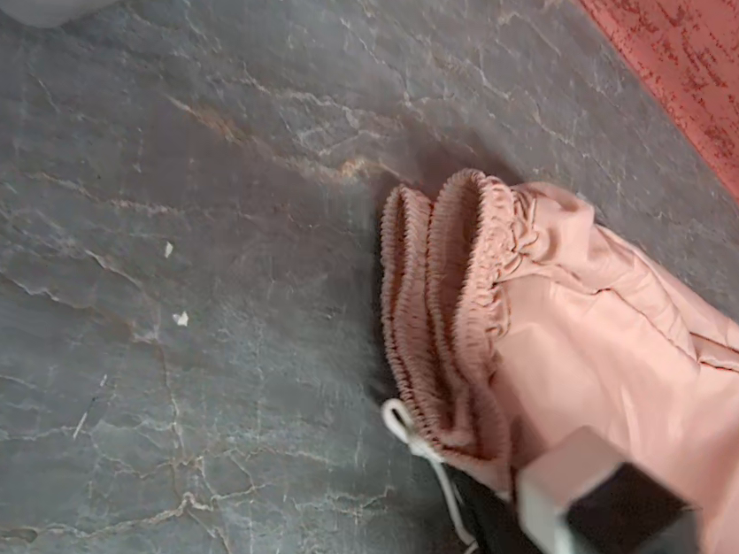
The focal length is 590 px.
Operator: how far away is the surface at 296,224 from the camera in this shot
I need it in centimetres.
Robot: 31.3
Operator: Estimate, in the real 3D scene, the distance from the surface at 508,517 to the pale drawstring @ 418,447. I need it in centimetres.
Robot: 6.4
Operator: How far is the surface at 404,290 located from the surface at 614,142? I need it in centimetres.
Robot: 30.5
Operator: Let me check the distance from the surface at 296,224 to the surface at 367,404. I need it in centimetres.
Robot: 9.6
Operator: Report the depth value at the pale drawstring @ 418,447. I need it in centimetres.
Robot: 30.4
